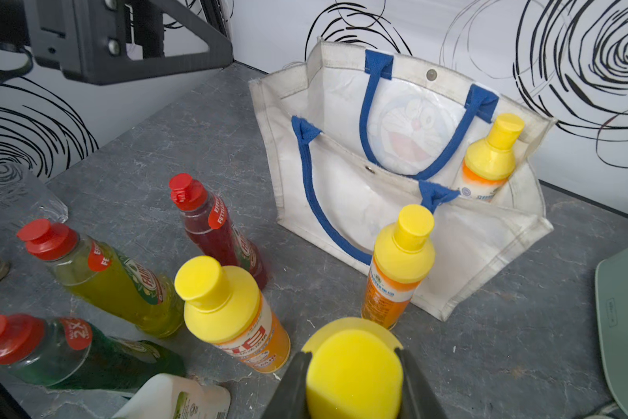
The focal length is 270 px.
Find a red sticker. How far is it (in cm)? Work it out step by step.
Position in the image: (75, 333)
Edges: (72, 318), (84, 348)
Apparent span = √((84 − 72)² + (348 − 318)²) = 32 px
Physical span ≈ 2.6 cm
Depth = focal length × physical span ÷ apparent span = 270 × 2.6 ÷ 32 = 21.9 cm
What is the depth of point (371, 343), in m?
0.082
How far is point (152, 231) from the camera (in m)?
0.457
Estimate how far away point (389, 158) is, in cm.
45.5
